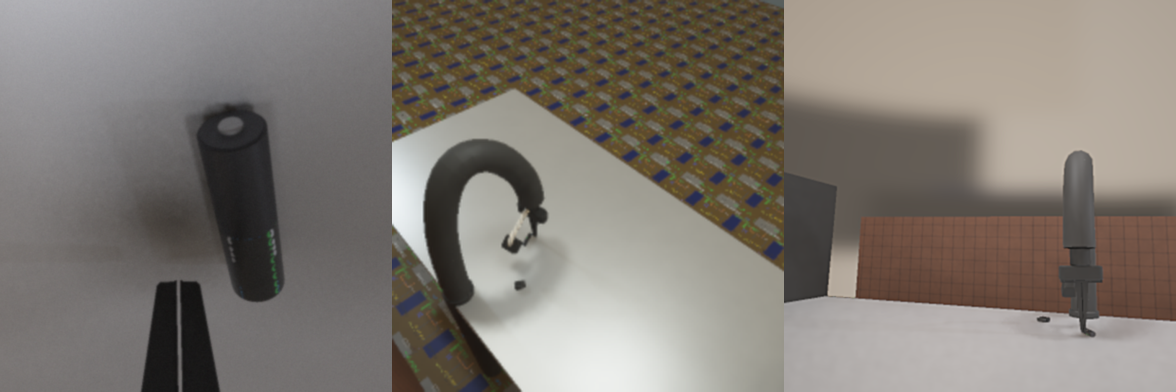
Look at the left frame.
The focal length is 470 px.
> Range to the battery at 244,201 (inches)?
I'd estimate 3.8 inches.
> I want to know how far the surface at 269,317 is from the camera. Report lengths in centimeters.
The camera is 15.1 centimeters from the surface at 269,317.
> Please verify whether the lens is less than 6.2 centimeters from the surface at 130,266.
Nope
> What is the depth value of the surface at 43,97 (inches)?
Looks like 3.7 inches.
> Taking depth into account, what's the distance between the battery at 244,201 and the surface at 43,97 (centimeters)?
Around 4.6 centimeters.
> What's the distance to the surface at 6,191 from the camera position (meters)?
0.110 meters from the camera.
